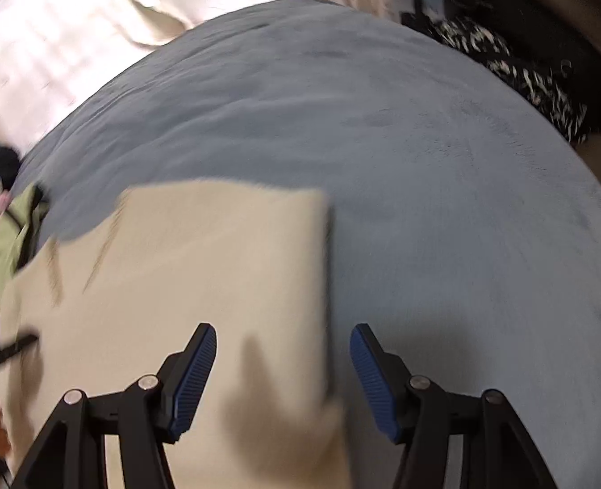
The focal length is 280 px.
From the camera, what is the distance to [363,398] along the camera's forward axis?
14.1cm

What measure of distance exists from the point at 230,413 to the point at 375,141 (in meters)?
0.25

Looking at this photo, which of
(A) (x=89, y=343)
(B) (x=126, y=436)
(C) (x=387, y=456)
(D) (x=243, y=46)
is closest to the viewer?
(B) (x=126, y=436)

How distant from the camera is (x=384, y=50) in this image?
327 millimetres

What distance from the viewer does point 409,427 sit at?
0.193 ft

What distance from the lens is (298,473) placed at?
4.70 inches

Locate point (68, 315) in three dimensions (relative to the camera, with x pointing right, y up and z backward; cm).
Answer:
(-26.5, -7.9, -22.0)

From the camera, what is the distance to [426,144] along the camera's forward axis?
0.733ft

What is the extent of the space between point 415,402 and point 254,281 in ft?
0.46

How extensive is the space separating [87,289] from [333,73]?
0.41 meters

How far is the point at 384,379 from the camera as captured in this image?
77mm

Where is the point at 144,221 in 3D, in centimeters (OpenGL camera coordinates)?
(-16.4, 2.5, -25.4)

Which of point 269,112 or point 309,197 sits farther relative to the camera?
point 269,112

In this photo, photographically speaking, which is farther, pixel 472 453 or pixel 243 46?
pixel 243 46

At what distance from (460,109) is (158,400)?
34.2 centimetres

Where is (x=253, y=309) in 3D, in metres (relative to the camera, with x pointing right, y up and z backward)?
(-0.031, -0.043, -0.176)

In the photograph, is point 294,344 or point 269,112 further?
point 269,112

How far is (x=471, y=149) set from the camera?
8.24 inches

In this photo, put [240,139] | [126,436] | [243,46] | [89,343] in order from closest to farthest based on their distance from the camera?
[126,436] < [89,343] < [240,139] < [243,46]

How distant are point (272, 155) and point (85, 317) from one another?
25.9cm

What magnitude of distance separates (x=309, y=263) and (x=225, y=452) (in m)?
0.14

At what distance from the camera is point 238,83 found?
36.5 centimetres

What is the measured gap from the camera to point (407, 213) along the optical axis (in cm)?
19.6
